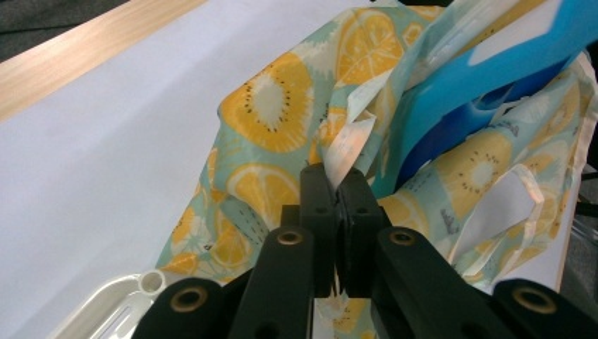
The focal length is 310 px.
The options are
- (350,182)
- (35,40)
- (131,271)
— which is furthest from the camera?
(35,40)

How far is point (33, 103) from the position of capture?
272 millimetres

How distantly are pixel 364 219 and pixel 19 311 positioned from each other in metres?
0.260

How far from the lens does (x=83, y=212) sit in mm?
242

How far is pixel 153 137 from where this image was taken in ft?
0.921

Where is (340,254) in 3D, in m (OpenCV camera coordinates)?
(0.012, 0.024, 0.087)

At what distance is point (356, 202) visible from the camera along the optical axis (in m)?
0.083

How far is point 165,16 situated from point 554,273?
512 millimetres

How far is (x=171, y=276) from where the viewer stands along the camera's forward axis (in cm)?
21.1

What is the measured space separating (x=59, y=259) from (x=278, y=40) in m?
0.304

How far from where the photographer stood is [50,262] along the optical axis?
22.3 centimetres

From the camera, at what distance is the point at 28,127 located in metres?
0.259

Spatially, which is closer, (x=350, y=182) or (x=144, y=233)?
(x=350, y=182)

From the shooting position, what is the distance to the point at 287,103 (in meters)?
0.126

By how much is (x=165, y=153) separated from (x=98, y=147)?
2.19 inches

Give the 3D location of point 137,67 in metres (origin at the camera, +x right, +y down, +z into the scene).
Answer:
(-0.164, -0.104, 0.307)

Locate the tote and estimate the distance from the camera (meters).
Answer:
(349, 144), 0.105 meters

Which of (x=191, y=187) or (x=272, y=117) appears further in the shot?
(x=191, y=187)
